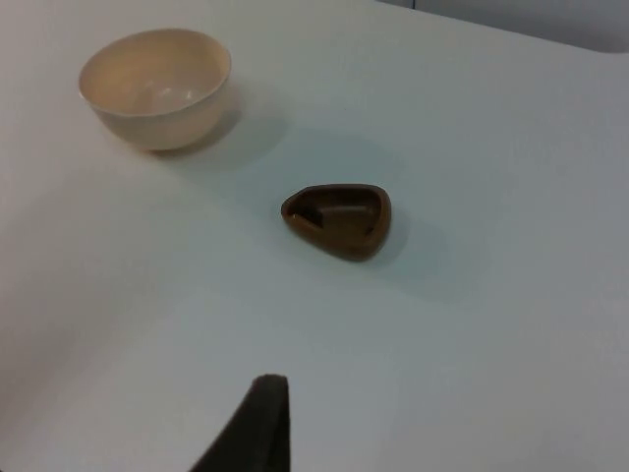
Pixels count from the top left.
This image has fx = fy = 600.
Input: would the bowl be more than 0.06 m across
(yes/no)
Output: yes
